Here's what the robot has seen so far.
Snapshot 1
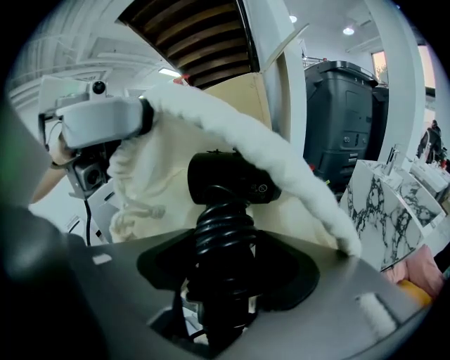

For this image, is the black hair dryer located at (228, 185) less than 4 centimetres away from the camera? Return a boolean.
False
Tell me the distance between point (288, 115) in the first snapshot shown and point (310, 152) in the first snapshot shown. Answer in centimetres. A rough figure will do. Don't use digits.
Thirty-four centimetres
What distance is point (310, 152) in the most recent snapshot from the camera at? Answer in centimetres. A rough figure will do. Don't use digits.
Sixty-five centimetres
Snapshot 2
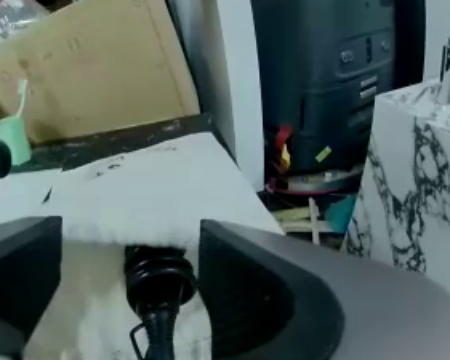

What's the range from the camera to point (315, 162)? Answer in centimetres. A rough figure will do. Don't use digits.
Ninety-four centimetres
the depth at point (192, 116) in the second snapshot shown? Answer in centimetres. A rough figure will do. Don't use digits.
Forty-nine centimetres
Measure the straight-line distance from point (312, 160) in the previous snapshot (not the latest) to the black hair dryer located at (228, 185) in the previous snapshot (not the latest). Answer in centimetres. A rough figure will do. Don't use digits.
Eighty-five centimetres
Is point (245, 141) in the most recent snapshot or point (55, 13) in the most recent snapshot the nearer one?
Point (55, 13) in the most recent snapshot
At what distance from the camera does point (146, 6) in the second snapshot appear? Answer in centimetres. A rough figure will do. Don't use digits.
Thirty-one centimetres
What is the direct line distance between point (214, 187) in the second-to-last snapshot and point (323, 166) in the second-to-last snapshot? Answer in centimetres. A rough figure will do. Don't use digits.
Eighty-five centimetres
